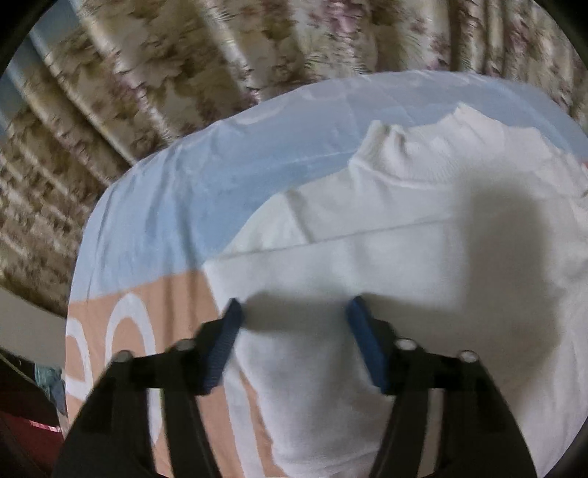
Prompt: What is the distance between the camera and point (232, 380) (inches)?
Response: 4.9 inches

Prompt: In this image, is point (259, 336) over 7 inches away from the camera? Write 1 for yes and 0 for no.
Response: 0

Prompt: Estimate the camera's range to point (357, 424). Use inches.
Response: 3.4 inches

Prompt: Find the depth of point (365, 427). Use inches.
Response: 3.4 inches

Prompt: Guess how far point (343, 336) is from the lens. Use inches.
Response: 4.5 inches

Prompt: Checking: how far is point (232, 380) from point (401, 118) (inches)?
Response: 10.9 inches

Prompt: Need the closer of point (401, 118) and point (321, 107) to the camera.
Response: Point (401, 118)

